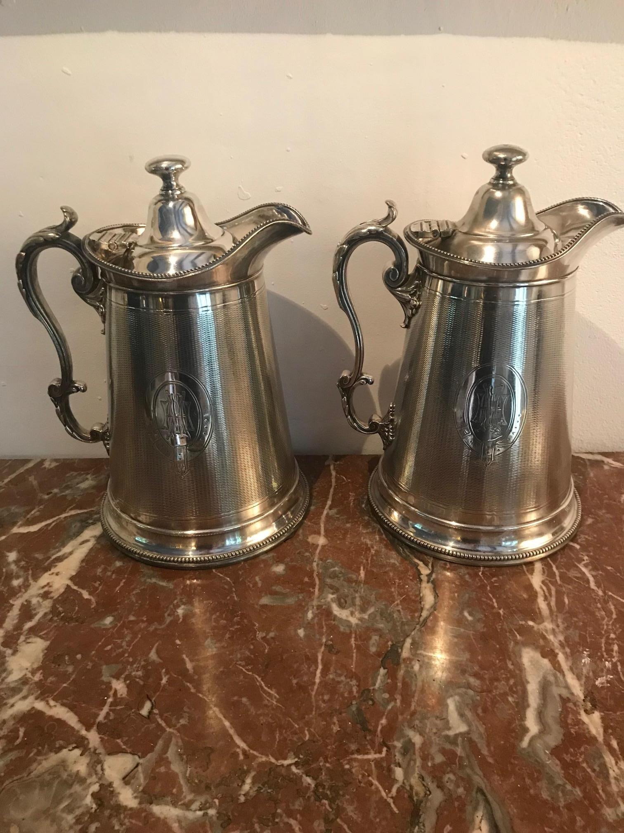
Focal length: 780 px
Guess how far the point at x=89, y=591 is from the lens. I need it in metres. Its depth is about 0.587 metres.
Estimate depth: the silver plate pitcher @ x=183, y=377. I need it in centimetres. I'd estimate 55.2 centimetres.
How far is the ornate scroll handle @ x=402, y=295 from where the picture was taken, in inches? It's about 22.7 inches away.
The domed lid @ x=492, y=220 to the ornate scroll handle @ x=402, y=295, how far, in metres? Around 0.083 metres.
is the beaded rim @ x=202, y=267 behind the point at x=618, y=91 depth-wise no
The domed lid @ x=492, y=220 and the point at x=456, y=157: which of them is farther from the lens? The point at x=456, y=157 is the more distant one.
